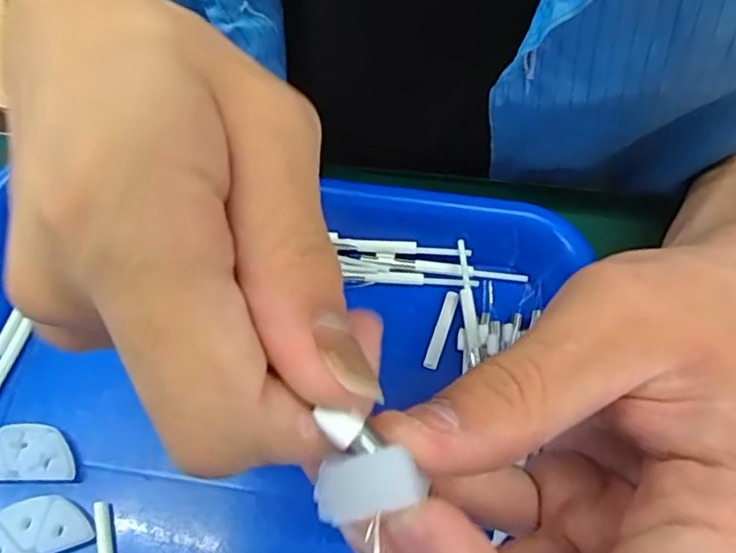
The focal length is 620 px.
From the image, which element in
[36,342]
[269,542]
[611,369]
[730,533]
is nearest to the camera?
[730,533]

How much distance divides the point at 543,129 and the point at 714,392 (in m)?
0.13

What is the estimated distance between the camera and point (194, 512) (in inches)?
8.64

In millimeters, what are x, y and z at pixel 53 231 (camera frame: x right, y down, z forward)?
(-54, -8, 104)

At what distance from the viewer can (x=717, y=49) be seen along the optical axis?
18.9 centimetres

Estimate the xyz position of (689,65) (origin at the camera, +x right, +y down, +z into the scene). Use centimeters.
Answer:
(10.0, -6.6, 19.7)

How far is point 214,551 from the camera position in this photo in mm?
215

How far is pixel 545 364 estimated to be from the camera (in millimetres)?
127

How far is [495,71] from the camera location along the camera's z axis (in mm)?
211

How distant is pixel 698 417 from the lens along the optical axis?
127 millimetres

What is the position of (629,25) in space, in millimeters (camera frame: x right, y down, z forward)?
(81, -78, 193)

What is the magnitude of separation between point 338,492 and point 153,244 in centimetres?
5.1

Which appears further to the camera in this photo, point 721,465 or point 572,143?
point 572,143

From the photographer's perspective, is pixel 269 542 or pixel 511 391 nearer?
pixel 511 391

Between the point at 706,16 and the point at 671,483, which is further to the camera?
the point at 706,16

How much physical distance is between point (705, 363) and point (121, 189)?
0.12 metres

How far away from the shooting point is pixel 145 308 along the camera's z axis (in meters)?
0.10

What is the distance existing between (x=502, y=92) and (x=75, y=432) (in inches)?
7.84

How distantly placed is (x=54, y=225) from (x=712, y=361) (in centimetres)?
13.1

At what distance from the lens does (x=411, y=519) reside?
3.87 inches

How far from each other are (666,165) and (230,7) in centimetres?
18.3

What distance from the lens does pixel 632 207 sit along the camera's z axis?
0.29 meters

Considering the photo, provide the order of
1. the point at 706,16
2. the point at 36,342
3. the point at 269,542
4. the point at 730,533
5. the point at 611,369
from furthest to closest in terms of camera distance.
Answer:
the point at 36,342 → the point at 269,542 → the point at 706,16 → the point at 611,369 → the point at 730,533
